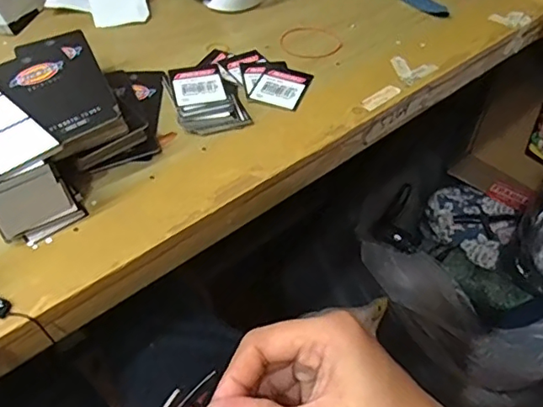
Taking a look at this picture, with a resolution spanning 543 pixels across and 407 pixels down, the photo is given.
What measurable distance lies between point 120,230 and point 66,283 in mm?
42

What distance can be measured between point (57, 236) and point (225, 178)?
0.106m

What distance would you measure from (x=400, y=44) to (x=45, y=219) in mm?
317

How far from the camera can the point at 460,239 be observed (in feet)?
3.046

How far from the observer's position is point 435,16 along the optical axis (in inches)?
19.21

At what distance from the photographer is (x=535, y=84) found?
100.7 cm

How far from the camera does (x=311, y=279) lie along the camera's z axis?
1.139m

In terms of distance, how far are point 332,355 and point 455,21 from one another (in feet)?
1.238

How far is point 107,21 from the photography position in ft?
1.566

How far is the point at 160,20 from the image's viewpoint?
1.593 ft

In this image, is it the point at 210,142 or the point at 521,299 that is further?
the point at 521,299

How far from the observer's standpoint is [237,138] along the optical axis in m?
0.370

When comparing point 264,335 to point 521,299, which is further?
point 521,299

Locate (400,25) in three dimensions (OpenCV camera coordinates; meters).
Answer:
(0.115, -0.159, 0.476)

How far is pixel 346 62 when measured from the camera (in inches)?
17.15

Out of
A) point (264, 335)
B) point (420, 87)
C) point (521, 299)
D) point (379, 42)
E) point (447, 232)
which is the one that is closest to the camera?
point (264, 335)

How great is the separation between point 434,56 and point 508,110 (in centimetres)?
65.9

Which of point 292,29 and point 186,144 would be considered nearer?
point 186,144

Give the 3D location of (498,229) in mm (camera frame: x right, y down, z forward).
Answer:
(393, 44, 922)

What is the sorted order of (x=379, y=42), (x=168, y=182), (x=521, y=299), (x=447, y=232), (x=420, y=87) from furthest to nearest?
1. (x=447, y=232)
2. (x=521, y=299)
3. (x=379, y=42)
4. (x=420, y=87)
5. (x=168, y=182)

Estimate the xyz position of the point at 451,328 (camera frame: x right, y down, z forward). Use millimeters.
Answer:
(271, 188, 801)

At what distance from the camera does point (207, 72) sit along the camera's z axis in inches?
15.63

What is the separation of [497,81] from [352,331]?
91.5cm
